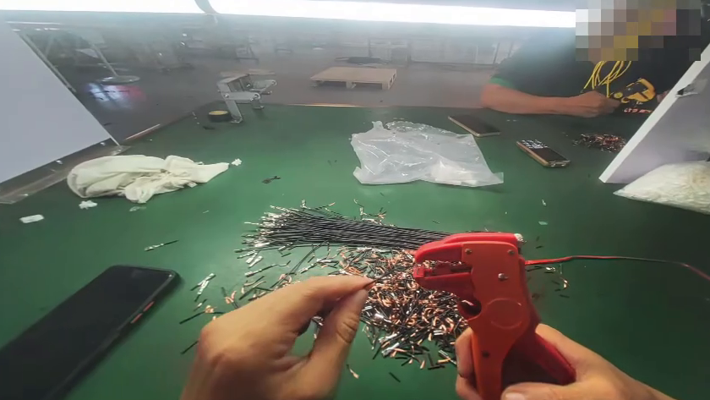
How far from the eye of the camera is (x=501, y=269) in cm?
16.1

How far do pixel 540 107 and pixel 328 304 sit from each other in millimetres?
875

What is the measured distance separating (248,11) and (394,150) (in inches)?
12.89

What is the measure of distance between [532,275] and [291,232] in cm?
30.2

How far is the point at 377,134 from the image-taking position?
0.52 m

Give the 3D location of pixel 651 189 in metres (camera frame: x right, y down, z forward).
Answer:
(0.470, -0.018, 0.346)

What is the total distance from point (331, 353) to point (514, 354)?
0.11 meters

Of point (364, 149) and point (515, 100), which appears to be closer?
point (364, 149)

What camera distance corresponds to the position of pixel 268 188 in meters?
0.48

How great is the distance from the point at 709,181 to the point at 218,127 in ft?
3.17

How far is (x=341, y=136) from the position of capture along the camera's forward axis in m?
0.63

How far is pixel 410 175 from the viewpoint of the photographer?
460mm

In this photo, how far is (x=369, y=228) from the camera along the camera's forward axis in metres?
0.36

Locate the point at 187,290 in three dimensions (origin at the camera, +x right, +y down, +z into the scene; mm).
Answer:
(-168, 121, 336)

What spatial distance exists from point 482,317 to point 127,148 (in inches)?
30.30

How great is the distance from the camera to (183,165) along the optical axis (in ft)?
1.65

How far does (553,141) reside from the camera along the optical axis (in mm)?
552

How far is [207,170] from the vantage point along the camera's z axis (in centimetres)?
52.4

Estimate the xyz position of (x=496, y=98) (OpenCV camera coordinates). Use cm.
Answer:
(46.7, -44.5, 76.6)
